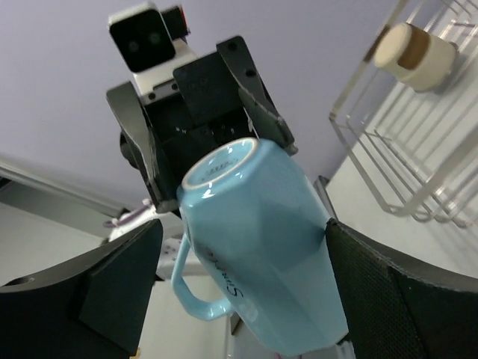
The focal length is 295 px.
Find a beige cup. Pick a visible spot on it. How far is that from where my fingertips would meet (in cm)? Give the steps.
Where the fingertips would meet: pixel (242, 219), depth ≈ 14.9 cm
Beige cup: pixel (414, 46), depth ≈ 39.3 cm
Forward = object depth − fingertip depth = 39.3 − 14.9 = 24.4 cm
Right of the fingertips ≈ 23.2 cm
Down from the fingertips ≈ -20.4 cm
Distance = √(forward² + right² + down²) = √(24.4² + 23.2² + (-20.4)²) = 39.4 cm
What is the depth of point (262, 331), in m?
0.156
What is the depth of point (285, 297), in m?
0.143
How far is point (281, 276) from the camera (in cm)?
13.9
